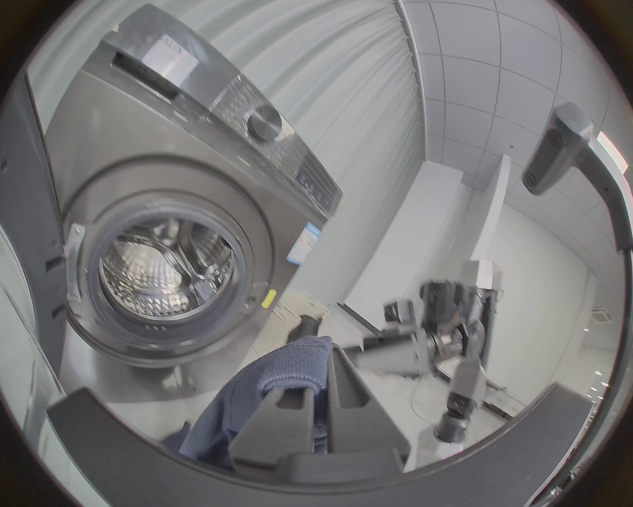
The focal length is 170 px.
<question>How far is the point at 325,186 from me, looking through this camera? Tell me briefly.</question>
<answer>Roughly 402 mm from the viewpoint.</answer>
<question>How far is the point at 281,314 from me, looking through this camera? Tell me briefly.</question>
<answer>Roughly 782 mm from the viewpoint.</answer>
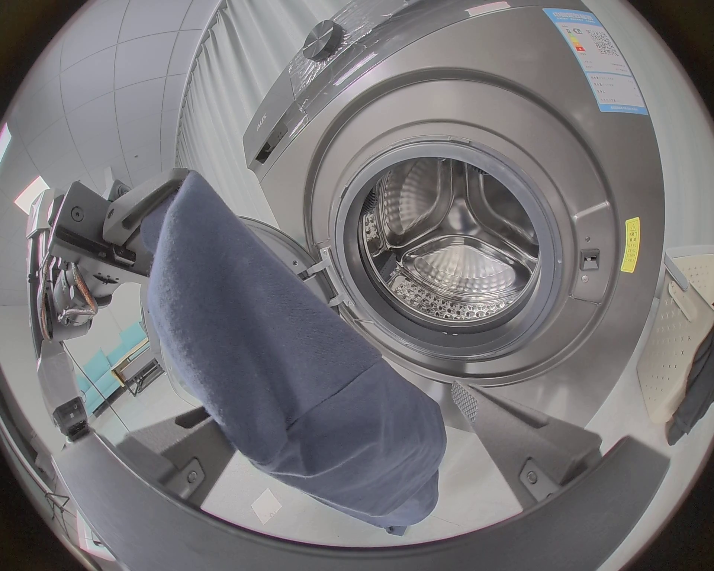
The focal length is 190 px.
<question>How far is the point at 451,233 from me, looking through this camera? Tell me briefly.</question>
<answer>Roughly 471 mm from the viewpoint.</answer>
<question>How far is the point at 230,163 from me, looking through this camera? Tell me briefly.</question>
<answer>Roughly 1235 mm from the viewpoint.</answer>
